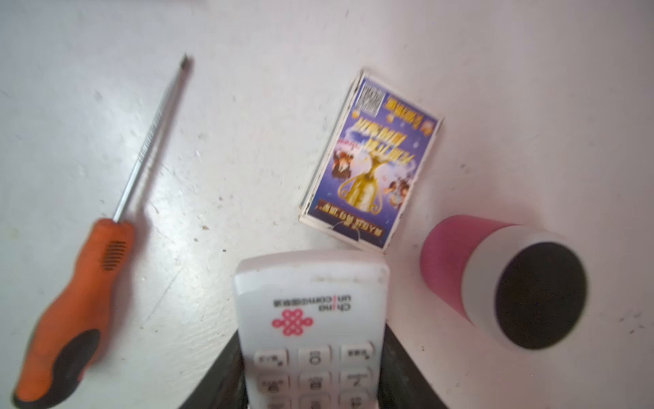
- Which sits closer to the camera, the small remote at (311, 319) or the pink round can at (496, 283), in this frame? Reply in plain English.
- Of the small remote at (311, 319) and the pink round can at (496, 283), the one in front from the camera's view is the small remote.
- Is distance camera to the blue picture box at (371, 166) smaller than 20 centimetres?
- yes
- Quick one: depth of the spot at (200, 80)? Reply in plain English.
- The distance from the camera to the spot at (200, 80) is 14.0 centimetres.
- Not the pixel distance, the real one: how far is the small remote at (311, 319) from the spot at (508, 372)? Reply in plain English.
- A straight line from the small remote at (311, 319) to the spot at (508, 372) would be 21.8 centimetres long.
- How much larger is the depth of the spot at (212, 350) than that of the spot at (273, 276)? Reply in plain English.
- The spot at (212, 350) is farther from the camera than the spot at (273, 276) by 8.9 centimetres.
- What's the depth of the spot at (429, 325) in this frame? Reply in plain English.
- The photo places the spot at (429, 325) at a depth of 17.4 centimetres.
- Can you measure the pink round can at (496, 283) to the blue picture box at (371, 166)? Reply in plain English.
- A string stretched from the pink round can at (496, 283) to the blue picture box at (371, 166) would measure 8.3 centimetres.
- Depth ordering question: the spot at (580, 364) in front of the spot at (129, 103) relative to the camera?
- no
